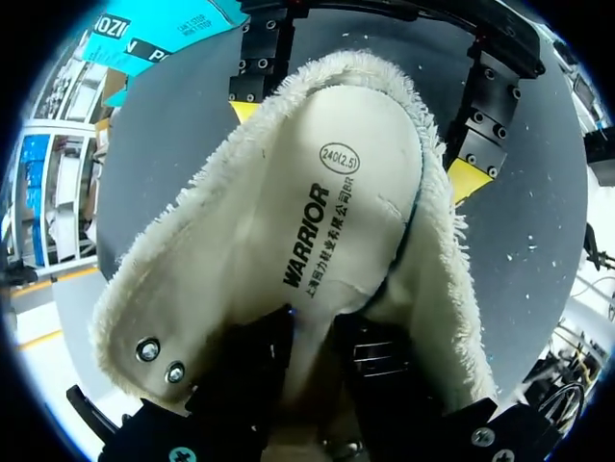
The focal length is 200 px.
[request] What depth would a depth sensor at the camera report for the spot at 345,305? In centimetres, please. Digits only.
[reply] 8.8
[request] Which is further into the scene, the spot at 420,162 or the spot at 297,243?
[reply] spot at 297,243
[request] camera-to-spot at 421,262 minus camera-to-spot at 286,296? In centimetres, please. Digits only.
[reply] -3.2
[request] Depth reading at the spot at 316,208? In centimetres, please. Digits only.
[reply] 8.3
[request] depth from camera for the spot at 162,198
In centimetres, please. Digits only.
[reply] 14.9
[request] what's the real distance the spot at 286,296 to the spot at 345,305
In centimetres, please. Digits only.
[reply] 2.8
